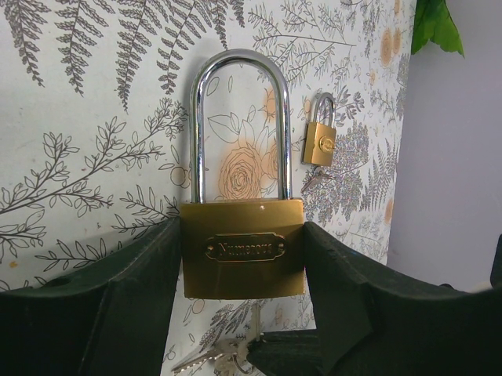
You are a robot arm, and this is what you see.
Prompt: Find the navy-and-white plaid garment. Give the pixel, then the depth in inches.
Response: No navy-and-white plaid garment in this image.

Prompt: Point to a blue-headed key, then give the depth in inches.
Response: Not visible.

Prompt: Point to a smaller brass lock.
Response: (320, 139)

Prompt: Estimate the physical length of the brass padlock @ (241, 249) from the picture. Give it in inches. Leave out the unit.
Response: 4.5

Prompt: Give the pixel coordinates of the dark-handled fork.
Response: Not in the image.

